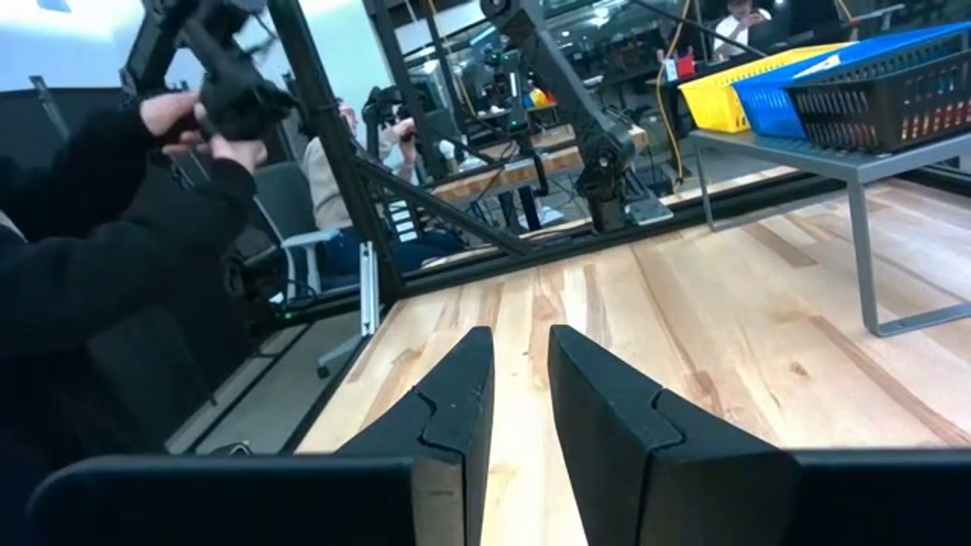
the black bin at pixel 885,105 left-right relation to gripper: right
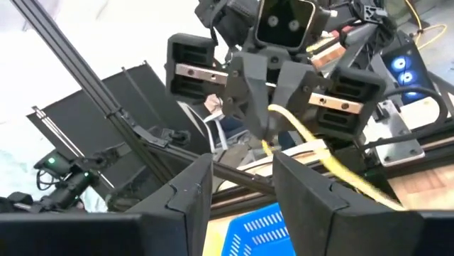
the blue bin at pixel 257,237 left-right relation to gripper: right
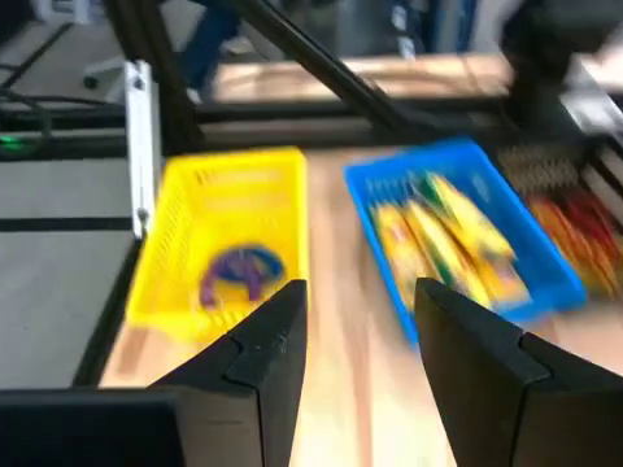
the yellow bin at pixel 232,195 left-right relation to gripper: left
